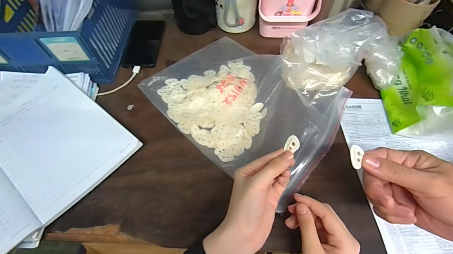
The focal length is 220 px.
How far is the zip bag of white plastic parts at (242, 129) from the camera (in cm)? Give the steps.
Endpoints: (139, 82), (292, 200)
True size ≈ 36.0 cm
Apparent size = √((292 - 139)² + (200 - 82)²) = 193 px
Depth = focal length · true size / apparent size = 220 · 36.0 / 193 = 41.0 cm
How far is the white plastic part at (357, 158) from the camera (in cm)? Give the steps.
Endpoints: (358, 145), (353, 168)
True size ≈ 2.5 cm
Apparent size = √((358 - 353)² + (168 - 145)²) = 24 px
Depth = focal length · true size / apparent size = 220 · 2.5 / 24 = 22.9 cm
